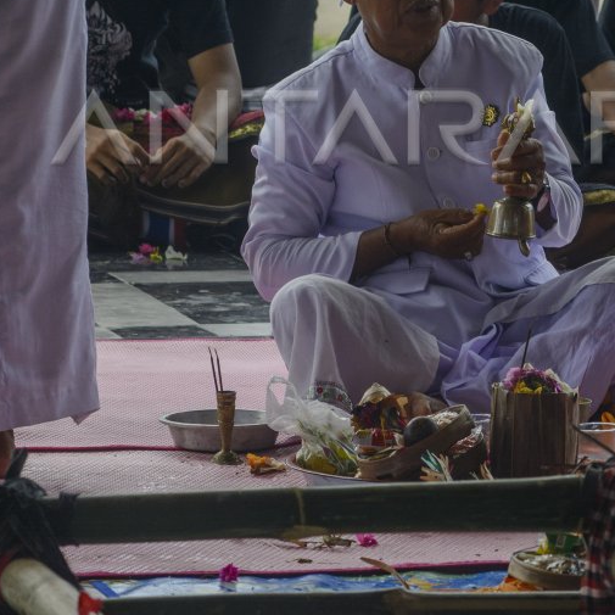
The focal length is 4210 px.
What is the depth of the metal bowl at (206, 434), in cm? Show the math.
Edge pixels: (168, 431), (277, 431)
Actual size ≈ 22.4 cm
Size in the image = 277 − 168 = 109 px
Distance = focal length × actual size / size in the image = 4210 × 22.4 / 109 = 865.2 cm
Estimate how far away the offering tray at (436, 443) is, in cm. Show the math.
Edge pixels: (363, 480), (465, 407)
Actual size ≈ 22.8 cm
Size in the image = √((465 − 363)² + (480 − 407)²) = 125 px
Distance = focal length × actual size / size in the image = 4210 × 22.8 / 125 = 767.9 cm
